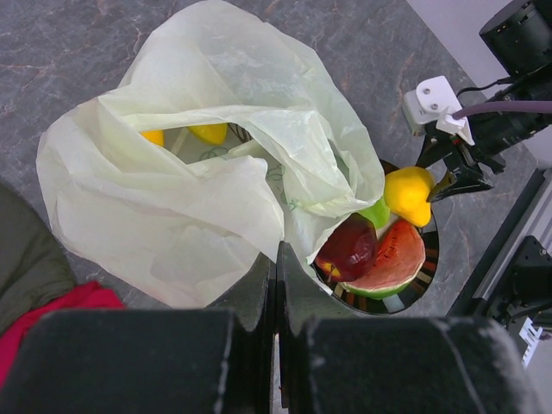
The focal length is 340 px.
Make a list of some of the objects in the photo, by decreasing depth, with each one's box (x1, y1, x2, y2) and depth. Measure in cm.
1. black wire basket: [313, 161, 439, 315], 46.2 cm
2. watermelon slice: [342, 219, 425, 299], 45.8 cm
3. green fruit: [359, 197, 391, 229], 45.0 cm
4. red apple: [315, 213, 378, 282], 39.3 cm
5. red cloth: [0, 281, 125, 387], 34.6 cm
6. dark green cloth: [0, 184, 76, 335], 32.7 cm

